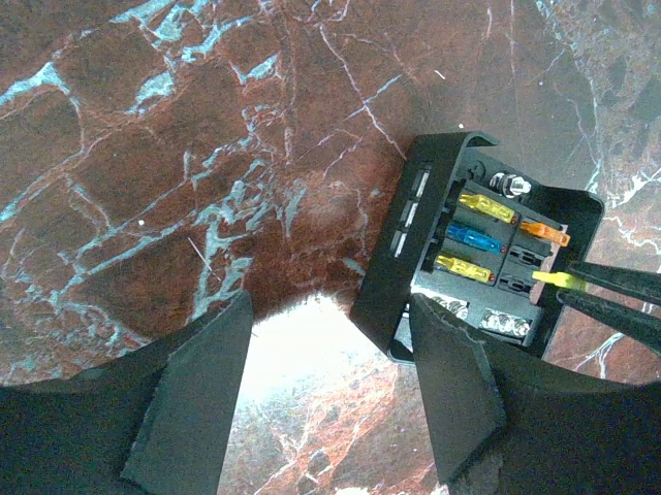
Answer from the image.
In this image, pixel (482, 283) is behind pixel (203, 159) by roughly 26 millimetres.
In this image, pixel (402, 194) is behind pixel (86, 217) by roughly 34 millimetres.
In this image, pixel (337, 191) is behind pixel (506, 439) by roughly 88 millimetres.
From the viewpoint of this photo, pixel (574, 149) is 202 millimetres away.
distance from pixel (574, 149) to pixel (506, 439) is roughly 181 millimetres
A straight line from pixel (402, 194) to pixel (337, 191) would be 26 millimetres long.
